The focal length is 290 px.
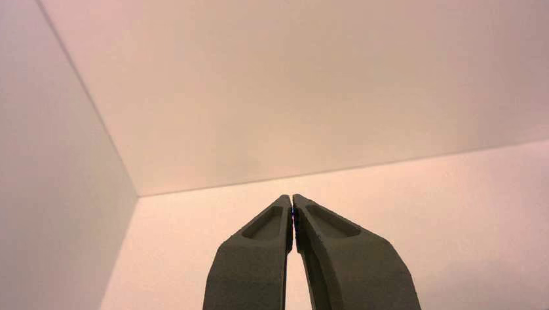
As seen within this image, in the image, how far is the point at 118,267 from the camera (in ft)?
1.715

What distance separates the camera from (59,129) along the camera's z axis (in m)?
0.450

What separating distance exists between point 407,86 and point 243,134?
0.350m

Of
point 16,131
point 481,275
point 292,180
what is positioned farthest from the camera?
point 292,180

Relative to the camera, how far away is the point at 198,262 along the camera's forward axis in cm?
51.7

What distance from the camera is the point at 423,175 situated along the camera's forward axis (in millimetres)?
646

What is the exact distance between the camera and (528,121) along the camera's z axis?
66.7cm

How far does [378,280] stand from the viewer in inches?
2.75

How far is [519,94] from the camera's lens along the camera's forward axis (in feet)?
2.028

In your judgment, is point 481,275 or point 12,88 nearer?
point 12,88

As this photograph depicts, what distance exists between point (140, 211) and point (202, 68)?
0.349m

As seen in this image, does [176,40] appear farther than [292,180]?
No

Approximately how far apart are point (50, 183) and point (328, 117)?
0.497 meters

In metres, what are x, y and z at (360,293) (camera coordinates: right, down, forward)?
(0.021, 0.034, 0.069)

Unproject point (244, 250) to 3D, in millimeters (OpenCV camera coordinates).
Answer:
(-9, 28, 82)

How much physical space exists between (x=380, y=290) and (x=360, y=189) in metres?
0.583

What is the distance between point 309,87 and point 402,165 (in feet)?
1.021

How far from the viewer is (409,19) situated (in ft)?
1.638

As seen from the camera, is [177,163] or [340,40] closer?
[340,40]

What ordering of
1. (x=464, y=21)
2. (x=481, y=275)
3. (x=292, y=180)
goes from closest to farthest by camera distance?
(x=481, y=275), (x=464, y=21), (x=292, y=180)

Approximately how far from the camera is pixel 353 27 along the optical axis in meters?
0.496

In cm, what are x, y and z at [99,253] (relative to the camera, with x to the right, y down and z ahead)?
(-31.4, 17.7, 50.1)

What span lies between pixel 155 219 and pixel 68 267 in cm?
18.8
